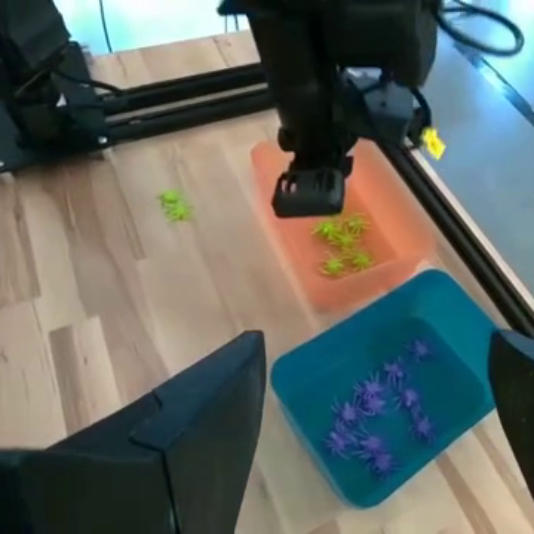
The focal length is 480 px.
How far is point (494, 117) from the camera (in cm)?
206.5
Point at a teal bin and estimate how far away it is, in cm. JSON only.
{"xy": [439, 356], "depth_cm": 45.5}
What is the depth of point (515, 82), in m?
2.233
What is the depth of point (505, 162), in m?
1.904
